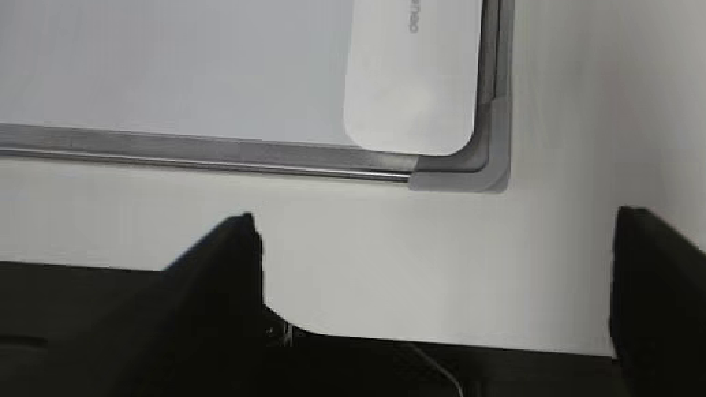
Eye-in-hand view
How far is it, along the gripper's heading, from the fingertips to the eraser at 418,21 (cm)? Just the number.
20.0

